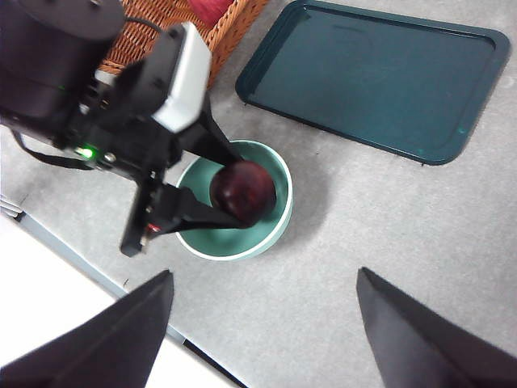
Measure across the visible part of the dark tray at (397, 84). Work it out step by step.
True span: about 26.7 cm
Opposite edges: (268, 33), (482, 104)
Span in pixels = sqrt((482 - 268)^2 + (104 - 33)^2) = 225 px
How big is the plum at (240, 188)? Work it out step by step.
True span: about 6.0 cm
Opposite edges: (217, 172), (271, 209)
Span in pixels = sqrt((271 - 217)^2 + (209 - 172)^2) = 65 px
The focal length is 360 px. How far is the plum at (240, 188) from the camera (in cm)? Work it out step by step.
Distance from the camera = focal length * true span / span in pixels = 360 * 6.0 / 65 = 33.2 cm
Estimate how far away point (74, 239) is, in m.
0.446
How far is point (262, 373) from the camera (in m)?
0.319
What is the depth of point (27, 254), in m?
0.462
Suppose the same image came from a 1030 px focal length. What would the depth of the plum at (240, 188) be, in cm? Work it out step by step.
Distance from the camera = focal length * true span / span in pixels = 1030 * 6.0 / 65 = 95.1 cm
